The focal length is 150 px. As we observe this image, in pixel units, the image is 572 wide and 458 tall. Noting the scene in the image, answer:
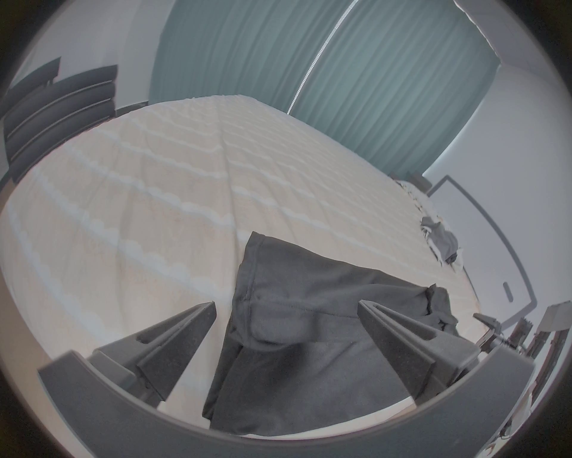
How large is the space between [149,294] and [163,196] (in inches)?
4.65

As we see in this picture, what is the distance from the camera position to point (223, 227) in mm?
171

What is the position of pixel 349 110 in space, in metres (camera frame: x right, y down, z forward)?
(0.611, -1.122, 1.178)

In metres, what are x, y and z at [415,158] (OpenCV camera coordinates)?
(1.530, -0.824, 1.370)

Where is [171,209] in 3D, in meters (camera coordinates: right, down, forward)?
(-0.131, -0.023, 0.153)

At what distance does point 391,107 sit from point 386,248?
1617 millimetres

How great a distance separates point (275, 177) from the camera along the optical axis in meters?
0.297

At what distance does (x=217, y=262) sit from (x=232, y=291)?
3.3cm

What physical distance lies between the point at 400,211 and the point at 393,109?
125.8cm

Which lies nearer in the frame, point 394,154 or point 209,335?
point 209,335

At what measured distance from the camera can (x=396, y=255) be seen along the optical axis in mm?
333

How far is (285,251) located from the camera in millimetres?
170

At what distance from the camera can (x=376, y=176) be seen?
2.856ft

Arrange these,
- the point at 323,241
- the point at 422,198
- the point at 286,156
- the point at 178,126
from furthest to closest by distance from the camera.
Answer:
1. the point at 422,198
2. the point at 286,156
3. the point at 178,126
4. the point at 323,241

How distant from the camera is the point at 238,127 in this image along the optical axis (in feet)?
1.314

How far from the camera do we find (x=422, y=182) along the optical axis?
1.364 m

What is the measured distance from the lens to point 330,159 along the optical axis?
583 millimetres

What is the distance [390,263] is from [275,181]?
301 mm

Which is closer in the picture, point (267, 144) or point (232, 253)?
point (232, 253)

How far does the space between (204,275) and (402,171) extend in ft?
7.156

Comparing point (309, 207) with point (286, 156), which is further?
point (286, 156)

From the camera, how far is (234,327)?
0.111m

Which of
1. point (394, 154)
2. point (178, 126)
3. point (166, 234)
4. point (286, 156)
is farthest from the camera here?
point (394, 154)
